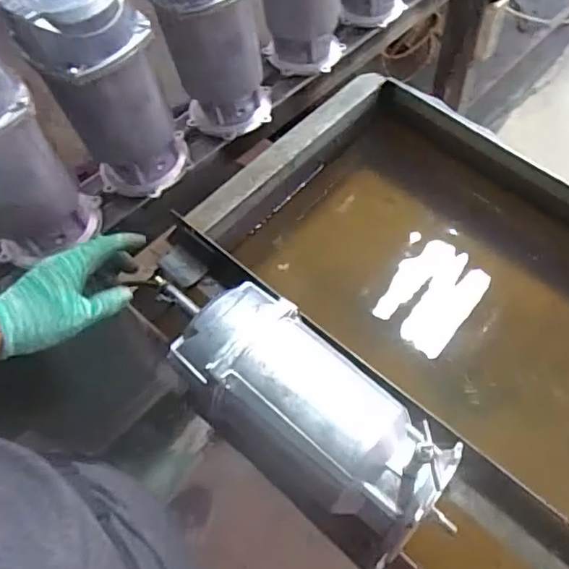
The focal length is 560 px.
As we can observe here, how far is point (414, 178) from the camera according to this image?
1014 mm

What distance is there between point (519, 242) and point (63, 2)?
79.8 cm

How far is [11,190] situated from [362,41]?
631mm

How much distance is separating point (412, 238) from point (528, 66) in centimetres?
129.1

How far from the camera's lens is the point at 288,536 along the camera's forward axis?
1.36 meters

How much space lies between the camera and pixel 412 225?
3.285ft

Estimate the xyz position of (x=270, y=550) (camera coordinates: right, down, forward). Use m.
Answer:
(-0.020, 0.598, 1.364)

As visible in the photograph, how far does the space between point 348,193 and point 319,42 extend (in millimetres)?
272

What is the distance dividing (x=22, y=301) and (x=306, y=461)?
315mm

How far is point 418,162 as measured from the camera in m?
0.98

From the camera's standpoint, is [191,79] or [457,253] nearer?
[191,79]

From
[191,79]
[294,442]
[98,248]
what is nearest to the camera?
[294,442]

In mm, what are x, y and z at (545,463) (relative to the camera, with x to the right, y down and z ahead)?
(365, 245, 762)

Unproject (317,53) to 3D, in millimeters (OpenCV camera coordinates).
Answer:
(58, -404, 934)

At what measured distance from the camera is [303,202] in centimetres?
101.0

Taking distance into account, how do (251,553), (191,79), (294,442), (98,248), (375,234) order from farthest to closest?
(251,553) > (375,234) > (191,79) > (98,248) > (294,442)

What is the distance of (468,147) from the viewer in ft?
2.92

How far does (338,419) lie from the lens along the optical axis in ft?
1.92

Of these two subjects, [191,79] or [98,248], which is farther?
[191,79]

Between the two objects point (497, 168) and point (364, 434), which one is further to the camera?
point (497, 168)

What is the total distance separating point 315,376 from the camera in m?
0.59

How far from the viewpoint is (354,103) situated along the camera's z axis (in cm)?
92.2

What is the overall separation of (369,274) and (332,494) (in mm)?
490
